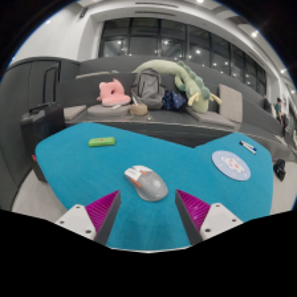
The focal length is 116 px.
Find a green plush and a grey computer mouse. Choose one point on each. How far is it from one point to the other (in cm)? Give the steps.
Green plush: at (186, 82), depth ≈ 102.1 cm
Grey computer mouse: at (146, 182), depth ≈ 25.7 cm
Gap across the image ≈ 85.1 cm
Depth gap = 102.1 - 25.7 = 76.4 cm
Distance = √(gap across the image² + depth gap²) = √(85.1² + 76.4²) = 114.4 cm
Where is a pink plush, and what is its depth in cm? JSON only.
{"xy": [113, 90], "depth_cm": 107.2}
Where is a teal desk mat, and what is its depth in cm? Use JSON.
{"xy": [80, 166], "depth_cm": 32.7}
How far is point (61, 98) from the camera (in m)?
1.07
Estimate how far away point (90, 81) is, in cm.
104.5
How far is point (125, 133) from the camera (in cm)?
58.4
